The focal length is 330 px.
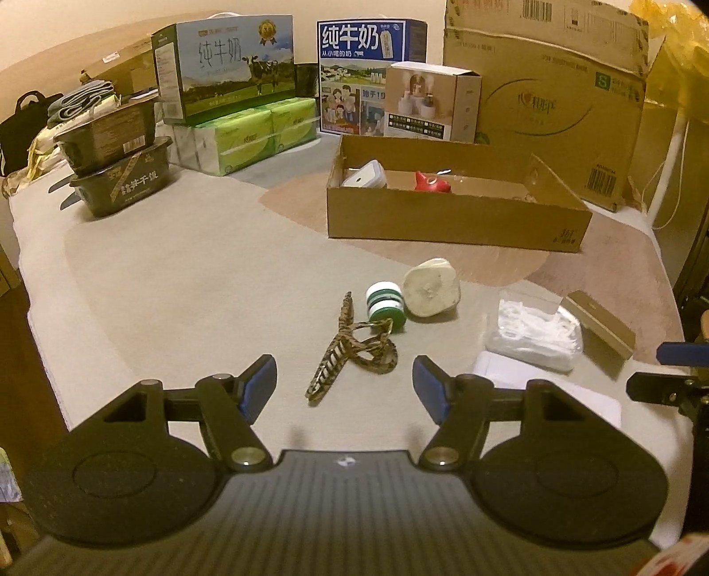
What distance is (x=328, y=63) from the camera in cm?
61.4

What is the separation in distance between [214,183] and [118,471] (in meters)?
0.545

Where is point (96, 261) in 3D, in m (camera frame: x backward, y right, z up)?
(-0.353, -0.336, 0.025)

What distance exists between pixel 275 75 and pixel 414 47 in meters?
0.289

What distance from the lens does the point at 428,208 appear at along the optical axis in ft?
1.132

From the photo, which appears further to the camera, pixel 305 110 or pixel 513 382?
pixel 305 110

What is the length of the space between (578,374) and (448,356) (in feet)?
0.416

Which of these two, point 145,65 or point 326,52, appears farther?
point 145,65

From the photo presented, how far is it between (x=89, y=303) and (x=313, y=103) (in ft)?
1.889

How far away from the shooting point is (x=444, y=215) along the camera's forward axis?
13.75 inches

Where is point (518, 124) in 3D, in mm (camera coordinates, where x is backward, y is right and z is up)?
(-509, 324, 293)

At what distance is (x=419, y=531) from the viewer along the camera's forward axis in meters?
0.041

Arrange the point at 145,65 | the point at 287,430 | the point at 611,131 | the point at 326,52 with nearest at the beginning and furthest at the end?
the point at 287,430 → the point at 611,131 → the point at 326,52 → the point at 145,65

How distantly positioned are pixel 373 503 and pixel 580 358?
0.292 meters

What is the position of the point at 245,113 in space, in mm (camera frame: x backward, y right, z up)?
(-543, -187, 312)

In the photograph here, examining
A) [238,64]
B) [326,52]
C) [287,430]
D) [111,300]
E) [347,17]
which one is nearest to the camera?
[287,430]

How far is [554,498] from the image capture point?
4.1cm

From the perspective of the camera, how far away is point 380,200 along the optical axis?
34.5 cm

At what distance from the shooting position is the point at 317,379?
0.748ft

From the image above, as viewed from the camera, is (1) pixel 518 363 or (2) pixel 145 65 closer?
(1) pixel 518 363

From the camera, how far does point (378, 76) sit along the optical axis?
0.573m

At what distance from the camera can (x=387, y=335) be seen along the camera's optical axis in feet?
0.823

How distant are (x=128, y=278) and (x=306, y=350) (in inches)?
9.42
